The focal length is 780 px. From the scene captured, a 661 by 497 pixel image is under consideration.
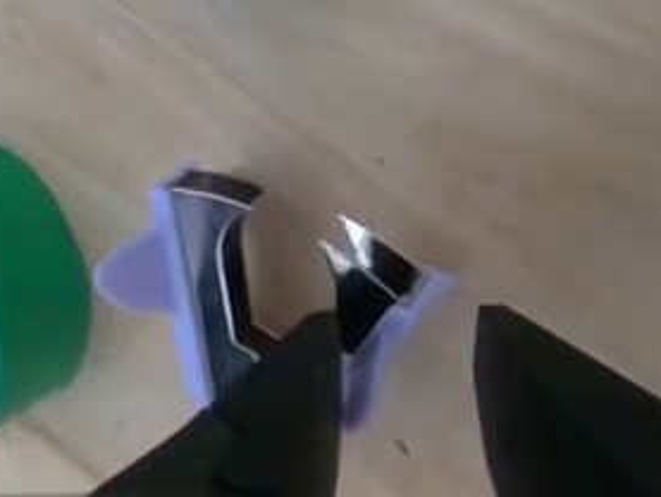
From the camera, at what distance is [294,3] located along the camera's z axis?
0.12 metres

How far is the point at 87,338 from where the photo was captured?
16.4 centimetres

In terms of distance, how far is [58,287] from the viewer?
0.15 metres

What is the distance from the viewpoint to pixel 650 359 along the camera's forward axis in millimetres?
119

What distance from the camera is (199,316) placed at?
0.403 feet

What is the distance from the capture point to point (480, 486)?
5.44 inches

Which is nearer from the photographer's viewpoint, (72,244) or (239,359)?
(239,359)

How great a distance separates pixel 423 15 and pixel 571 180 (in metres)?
0.03

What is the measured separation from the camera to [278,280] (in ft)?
0.47

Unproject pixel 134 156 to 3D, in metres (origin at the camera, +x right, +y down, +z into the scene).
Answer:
(-0.037, -0.018, 0.147)

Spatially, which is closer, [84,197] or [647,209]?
[647,209]

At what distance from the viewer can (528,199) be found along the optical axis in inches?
4.69

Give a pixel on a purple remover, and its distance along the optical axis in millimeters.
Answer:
[204, 275], 120 millimeters

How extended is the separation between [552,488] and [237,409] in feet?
0.11

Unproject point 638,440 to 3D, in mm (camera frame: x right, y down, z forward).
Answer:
(27, 17, 68)

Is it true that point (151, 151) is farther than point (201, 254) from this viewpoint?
Yes

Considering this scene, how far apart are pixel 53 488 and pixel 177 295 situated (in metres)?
0.09
